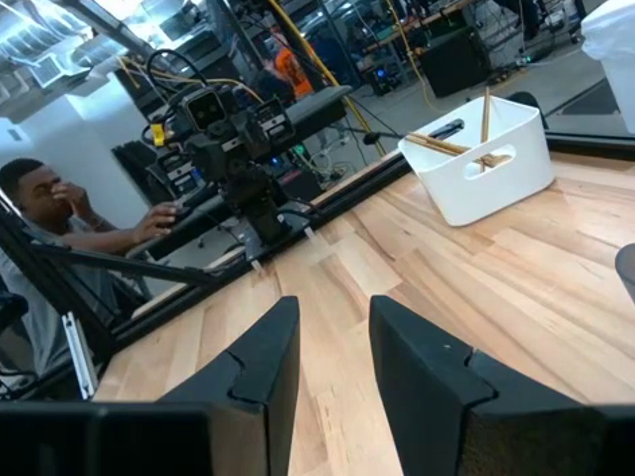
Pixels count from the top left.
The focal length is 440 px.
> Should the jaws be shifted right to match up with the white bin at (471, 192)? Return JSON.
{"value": true}
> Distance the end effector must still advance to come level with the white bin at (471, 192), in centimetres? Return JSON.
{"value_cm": 36.8}
